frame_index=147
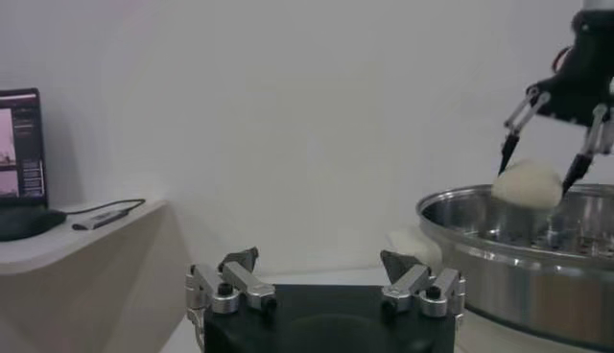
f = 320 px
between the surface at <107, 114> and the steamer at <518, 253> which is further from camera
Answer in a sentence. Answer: Checking the surface at <107, 114> against the steamer at <518, 253>, the farther from the camera turns out to be the surface at <107, 114>.
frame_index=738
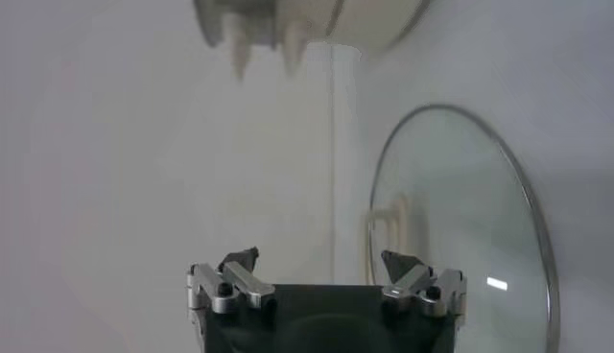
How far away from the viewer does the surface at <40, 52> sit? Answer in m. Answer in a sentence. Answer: Along the camera's viewing axis, the surface at <40, 52> is 0.580 m out.
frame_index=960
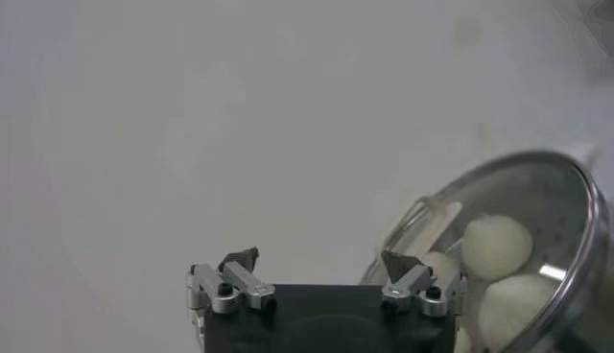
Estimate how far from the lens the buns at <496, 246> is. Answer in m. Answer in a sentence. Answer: The image puts the buns at <496, 246> at a depth of 0.372 m.
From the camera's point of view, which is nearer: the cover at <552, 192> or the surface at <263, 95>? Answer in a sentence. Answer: Of the cover at <552, 192> and the surface at <263, 95>, the shallower in depth is the cover at <552, 192>.
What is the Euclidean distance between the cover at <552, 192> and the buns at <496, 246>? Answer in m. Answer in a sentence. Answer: The distance of the cover at <552, 192> from the buns at <496, 246> is about 0.084 m.
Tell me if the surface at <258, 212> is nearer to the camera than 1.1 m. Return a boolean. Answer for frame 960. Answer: True
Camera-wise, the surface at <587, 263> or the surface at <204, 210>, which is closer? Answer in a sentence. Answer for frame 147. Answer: Depth-wise, of the surface at <587, 263> and the surface at <204, 210>, the nearer is the surface at <587, 263>.
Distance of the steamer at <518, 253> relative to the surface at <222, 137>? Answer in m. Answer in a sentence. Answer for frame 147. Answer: In the real scene, the surface at <222, 137> and the steamer at <518, 253> are separated by 0.578 m, point to point.
